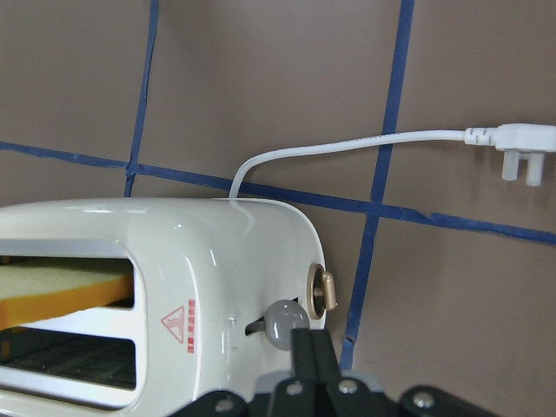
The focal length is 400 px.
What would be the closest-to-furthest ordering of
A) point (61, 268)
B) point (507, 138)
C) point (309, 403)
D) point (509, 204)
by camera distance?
point (309, 403) → point (61, 268) → point (507, 138) → point (509, 204)

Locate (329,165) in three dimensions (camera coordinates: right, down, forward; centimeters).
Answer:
(3.8, -3.3, 32.9)

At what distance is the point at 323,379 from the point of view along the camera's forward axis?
12.2cm

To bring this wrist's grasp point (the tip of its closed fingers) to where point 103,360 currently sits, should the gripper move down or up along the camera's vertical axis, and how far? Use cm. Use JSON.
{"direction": "down", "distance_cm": 3.3}

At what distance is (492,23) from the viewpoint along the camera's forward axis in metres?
0.29

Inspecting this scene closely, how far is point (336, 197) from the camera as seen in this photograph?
12.84 inches

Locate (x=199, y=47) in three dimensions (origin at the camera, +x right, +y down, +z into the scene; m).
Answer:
(-0.079, -0.149, 0.376)

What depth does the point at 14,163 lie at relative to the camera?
465 mm

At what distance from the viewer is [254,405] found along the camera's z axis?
0.11 m

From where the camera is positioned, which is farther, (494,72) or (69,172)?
(69,172)

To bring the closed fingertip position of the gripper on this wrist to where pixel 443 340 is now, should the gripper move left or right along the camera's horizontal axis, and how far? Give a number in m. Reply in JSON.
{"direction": "right", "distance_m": 0.108}

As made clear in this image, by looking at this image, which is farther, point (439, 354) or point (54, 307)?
point (439, 354)

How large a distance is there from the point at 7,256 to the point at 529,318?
344mm

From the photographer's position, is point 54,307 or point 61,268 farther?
point 61,268

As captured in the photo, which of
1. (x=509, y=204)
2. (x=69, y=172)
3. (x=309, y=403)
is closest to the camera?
(x=309, y=403)

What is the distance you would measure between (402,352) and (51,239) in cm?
25.3

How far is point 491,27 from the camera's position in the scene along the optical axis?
287mm

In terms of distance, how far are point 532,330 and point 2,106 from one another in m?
0.58

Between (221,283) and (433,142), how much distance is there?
201 mm

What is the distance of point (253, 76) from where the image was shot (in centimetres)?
35.5

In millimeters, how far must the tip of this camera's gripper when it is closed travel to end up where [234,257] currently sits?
60

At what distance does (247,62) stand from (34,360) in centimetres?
27.8

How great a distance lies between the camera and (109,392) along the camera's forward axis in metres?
0.21

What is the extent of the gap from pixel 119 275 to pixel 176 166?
180 mm

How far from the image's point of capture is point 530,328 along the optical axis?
27.6 cm

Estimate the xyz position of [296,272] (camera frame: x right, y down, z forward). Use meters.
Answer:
(0.008, 0.042, 0.255)

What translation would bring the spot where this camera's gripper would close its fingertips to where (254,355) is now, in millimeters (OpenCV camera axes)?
(-25, 13, 36)
